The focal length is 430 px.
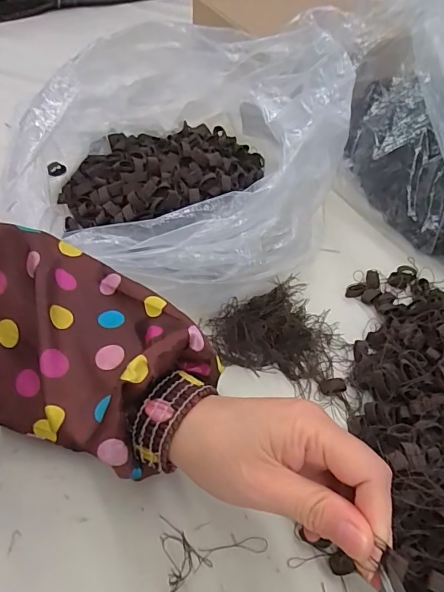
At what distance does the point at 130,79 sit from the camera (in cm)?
46.7

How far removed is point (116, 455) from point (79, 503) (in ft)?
0.282

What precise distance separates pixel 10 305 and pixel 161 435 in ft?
0.450

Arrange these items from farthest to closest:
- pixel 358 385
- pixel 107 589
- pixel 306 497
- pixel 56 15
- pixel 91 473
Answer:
1. pixel 56 15
2. pixel 358 385
3. pixel 91 473
4. pixel 107 589
5. pixel 306 497

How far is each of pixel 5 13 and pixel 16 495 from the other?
0.848 meters

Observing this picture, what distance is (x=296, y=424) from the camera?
20.0cm

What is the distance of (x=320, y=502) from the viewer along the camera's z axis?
0.621 feet

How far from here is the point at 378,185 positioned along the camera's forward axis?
0.480 meters

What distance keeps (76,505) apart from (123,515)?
0.105 feet

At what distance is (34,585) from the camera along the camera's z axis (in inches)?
9.53

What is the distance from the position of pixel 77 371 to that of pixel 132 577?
0.429 ft

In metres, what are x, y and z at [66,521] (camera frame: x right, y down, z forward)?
(-0.100, 0.145, 0.265)

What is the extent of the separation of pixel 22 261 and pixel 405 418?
0.285m

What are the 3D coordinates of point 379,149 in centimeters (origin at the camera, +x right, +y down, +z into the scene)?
(16.7, -15.4, 47.0)

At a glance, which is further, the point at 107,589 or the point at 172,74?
the point at 172,74

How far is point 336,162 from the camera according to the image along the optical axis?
1.202ft

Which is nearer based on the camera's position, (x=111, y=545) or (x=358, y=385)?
(x=111, y=545)

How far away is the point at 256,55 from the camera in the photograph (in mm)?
495

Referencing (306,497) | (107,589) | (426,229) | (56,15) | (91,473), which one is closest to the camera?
(306,497)

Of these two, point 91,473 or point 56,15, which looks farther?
point 56,15

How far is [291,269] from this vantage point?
37.5cm

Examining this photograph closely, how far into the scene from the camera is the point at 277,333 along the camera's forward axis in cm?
34.7

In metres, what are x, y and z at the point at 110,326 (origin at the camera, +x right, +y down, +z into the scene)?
(-0.071, 0.020, 0.274)
